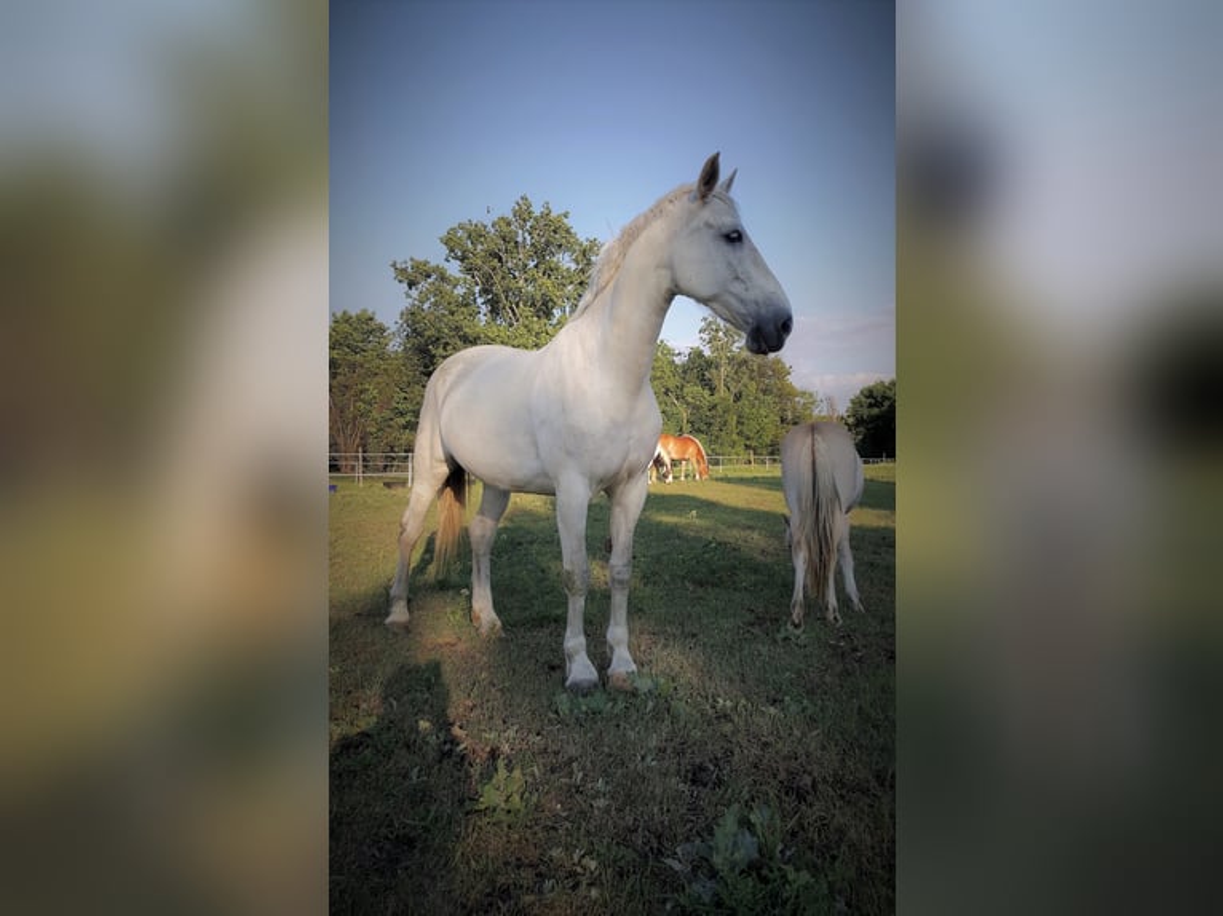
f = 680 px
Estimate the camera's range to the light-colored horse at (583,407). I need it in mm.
2748 mm

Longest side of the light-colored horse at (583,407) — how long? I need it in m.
2.250 m

